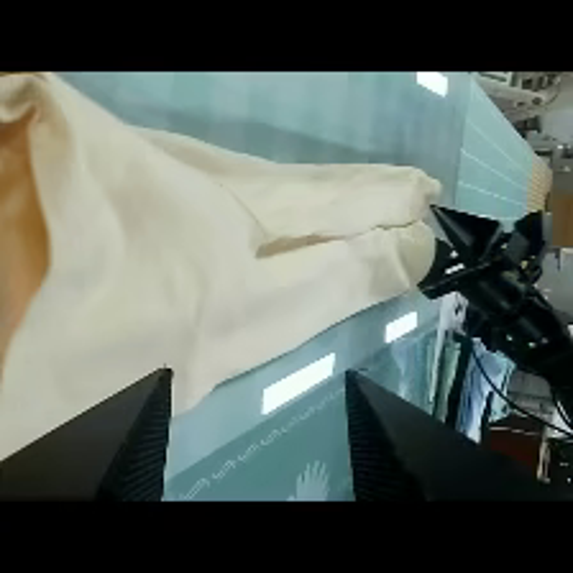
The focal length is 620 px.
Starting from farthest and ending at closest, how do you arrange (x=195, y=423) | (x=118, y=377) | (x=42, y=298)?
1. (x=195, y=423)
2. (x=118, y=377)
3. (x=42, y=298)

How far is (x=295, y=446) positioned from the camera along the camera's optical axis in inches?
21.20

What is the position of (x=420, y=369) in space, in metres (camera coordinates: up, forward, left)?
(-0.110, 0.921, -0.231)

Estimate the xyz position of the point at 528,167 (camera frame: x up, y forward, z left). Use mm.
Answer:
(352, 1677, -713)

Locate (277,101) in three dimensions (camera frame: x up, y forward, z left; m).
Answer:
(0.132, 0.415, -0.007)

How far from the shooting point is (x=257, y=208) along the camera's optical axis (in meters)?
0.40

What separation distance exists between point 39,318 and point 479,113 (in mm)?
916

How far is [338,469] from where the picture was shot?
2.130 ft

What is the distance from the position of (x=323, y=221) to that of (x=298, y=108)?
0.09 m

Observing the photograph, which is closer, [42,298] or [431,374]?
[42,298]

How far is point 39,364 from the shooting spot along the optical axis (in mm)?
270

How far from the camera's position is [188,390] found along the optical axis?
0.36 m

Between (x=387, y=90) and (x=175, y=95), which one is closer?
(x=175, y=95)

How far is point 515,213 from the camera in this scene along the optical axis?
158.2 cm

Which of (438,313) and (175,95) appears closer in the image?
(175,95)

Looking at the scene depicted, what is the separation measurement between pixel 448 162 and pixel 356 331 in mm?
368

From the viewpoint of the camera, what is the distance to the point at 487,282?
2.168 ft

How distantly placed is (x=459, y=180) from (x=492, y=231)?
1.067 feet

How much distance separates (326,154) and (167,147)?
0.682ft

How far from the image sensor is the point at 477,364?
3.692ft

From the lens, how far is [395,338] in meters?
0.77

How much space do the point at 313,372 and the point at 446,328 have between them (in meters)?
0.56

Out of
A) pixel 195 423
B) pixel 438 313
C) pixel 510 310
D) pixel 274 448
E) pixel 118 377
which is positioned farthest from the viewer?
pixel 438 313
